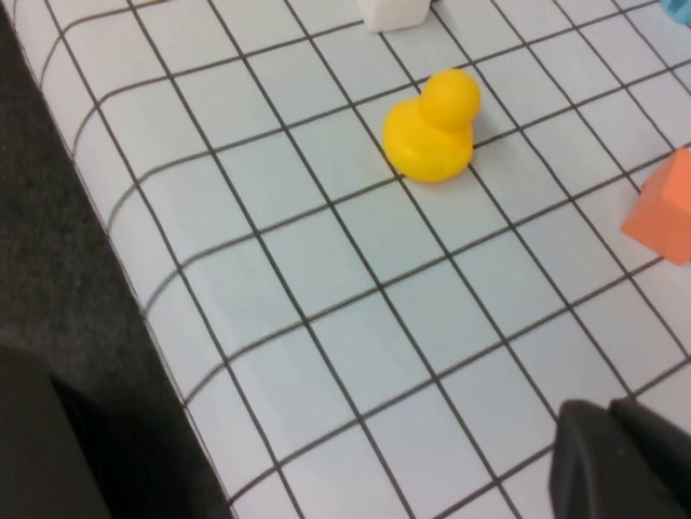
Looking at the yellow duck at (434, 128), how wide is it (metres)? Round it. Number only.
0.05
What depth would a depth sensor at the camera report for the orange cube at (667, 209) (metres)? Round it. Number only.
0.38
